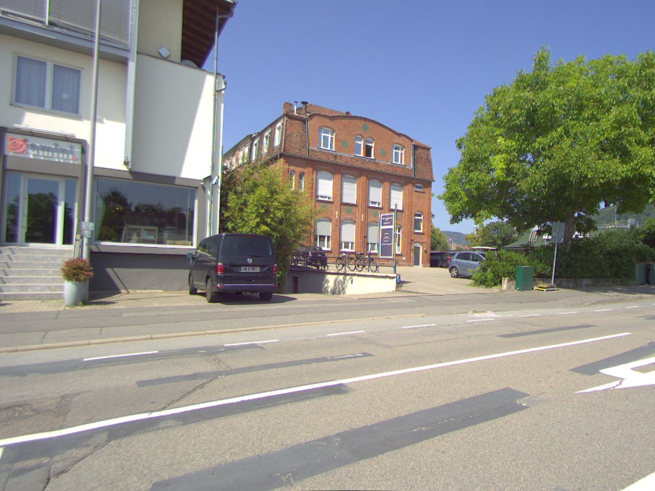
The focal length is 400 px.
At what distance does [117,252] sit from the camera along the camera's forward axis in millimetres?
14597

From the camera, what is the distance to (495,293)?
16.7 meters

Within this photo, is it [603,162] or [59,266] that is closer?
[59,266]

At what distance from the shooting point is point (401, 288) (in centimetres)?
1790

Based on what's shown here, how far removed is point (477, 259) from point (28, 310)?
16666 mm

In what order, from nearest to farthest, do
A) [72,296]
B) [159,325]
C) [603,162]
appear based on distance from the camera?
[159,325] < [72,296] < [603,162]

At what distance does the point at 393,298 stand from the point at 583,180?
9459 millimetres

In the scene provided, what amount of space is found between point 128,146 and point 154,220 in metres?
8.03

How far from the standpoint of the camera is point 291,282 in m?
25.5

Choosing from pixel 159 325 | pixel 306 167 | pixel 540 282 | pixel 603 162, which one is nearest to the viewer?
pixel 159 325

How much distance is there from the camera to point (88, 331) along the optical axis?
834 centimetres

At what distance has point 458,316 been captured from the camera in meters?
11.2

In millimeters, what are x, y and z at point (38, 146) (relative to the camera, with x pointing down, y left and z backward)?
(-3045, 9267, -13535)

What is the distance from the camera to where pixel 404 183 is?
40.7 m

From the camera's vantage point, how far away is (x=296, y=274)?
2449cm

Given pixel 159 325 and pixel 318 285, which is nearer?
pixel 159 325

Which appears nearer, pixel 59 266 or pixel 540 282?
pixel 59 266

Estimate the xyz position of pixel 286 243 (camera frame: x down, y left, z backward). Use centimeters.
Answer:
(-10, 179, -1788)

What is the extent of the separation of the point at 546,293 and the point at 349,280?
9.01 meters

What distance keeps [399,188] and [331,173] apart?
7.92 meters

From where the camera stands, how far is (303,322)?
9902 mm

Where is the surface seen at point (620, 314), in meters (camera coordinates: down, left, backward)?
(1.98, -8.70, -11.46)

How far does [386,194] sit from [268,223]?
81.2 ft
